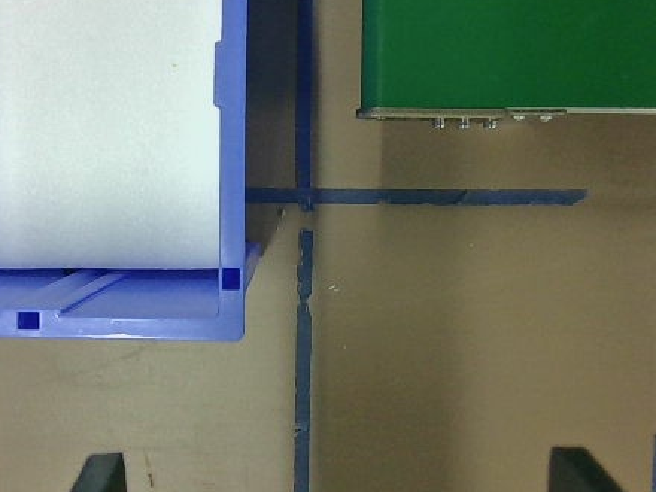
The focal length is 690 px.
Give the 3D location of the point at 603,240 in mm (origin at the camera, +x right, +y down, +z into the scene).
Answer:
(178, -4, 461)

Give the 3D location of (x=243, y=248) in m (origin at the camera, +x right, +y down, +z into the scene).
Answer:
(-0.040, 0.001, 0.323)

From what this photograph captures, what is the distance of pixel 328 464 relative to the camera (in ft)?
1.538

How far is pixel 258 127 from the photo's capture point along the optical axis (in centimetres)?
44.6

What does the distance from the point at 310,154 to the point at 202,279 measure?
10.9 cm

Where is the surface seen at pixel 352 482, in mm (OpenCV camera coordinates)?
(16, 158, 471)

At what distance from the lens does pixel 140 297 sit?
1.203 feet

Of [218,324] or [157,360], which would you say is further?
[157,360]

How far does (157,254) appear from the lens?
416 mm

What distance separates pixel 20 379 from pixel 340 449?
8.69 inches

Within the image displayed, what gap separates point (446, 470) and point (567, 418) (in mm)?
86

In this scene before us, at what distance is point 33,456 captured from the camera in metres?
0.462

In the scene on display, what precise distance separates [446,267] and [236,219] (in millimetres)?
184

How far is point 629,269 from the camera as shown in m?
0.463

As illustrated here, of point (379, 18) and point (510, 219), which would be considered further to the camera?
point (510, 219)

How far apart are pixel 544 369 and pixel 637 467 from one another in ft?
0.295

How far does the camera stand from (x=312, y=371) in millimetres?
463

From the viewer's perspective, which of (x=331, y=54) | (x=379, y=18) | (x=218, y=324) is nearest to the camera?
(x=218, y=324)

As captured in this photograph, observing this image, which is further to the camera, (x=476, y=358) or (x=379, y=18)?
(x=476, y=358)

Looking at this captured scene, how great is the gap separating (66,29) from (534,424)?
0.391 metres

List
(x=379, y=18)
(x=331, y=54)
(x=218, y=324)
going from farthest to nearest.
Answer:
(x=331, y=54) > (x=379, y=18) > (x=218, y=324)

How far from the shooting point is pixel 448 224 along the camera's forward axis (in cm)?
45.6

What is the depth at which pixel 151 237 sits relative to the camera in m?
0.415
